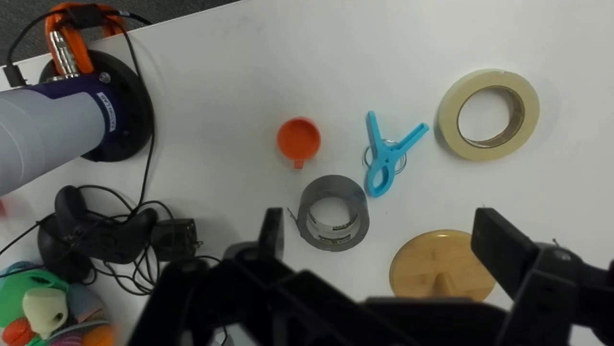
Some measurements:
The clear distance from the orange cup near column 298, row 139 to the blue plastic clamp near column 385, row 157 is 6.4 centimetres.
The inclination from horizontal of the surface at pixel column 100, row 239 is 4°.
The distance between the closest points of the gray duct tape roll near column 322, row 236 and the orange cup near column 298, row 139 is 3.4 centimetres.
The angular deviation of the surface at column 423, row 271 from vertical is 89°.
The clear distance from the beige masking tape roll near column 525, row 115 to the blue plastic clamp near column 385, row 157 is 1.1 centimetres.
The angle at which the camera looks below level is 66°.
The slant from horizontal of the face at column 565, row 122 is 0°.
